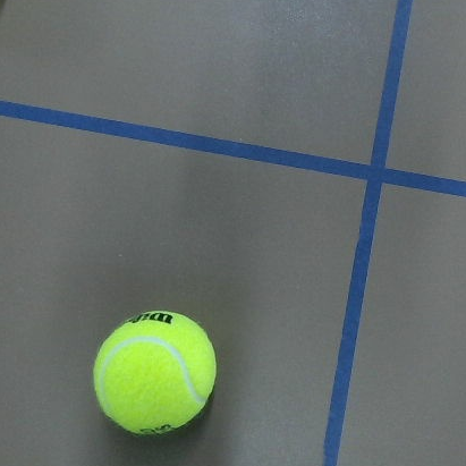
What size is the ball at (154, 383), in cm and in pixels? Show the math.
Actual size ≈ 6.6 cm
Endpoints: (154, 311), (154, 433)
Size in the image = 433 − 311 = 122 px
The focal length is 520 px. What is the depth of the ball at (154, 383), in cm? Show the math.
Distance = focal length × actual size / size in the image = 520 × 6.6 / 122 = 28.1 cm
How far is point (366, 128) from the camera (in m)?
0.355
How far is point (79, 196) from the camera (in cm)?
35.1
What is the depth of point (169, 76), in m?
0.358
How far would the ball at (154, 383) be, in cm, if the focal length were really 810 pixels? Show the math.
Distance = focal length × actual size / size in the image = 810 × 6.6 / 122 = 43.8 cm
